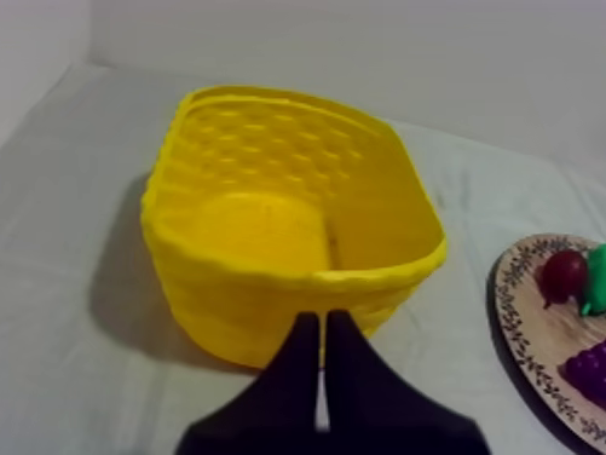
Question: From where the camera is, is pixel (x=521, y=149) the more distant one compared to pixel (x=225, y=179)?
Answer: yes

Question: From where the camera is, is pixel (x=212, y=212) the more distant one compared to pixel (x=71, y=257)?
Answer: yes

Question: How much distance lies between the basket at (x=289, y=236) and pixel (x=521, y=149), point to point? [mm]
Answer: around 490 mm

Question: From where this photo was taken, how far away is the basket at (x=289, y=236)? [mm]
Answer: around 435 mm

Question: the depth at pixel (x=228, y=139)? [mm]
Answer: around 424 mm

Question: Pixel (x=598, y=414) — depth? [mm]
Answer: around 322 mm

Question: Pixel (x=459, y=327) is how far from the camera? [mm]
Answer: around 391 mm

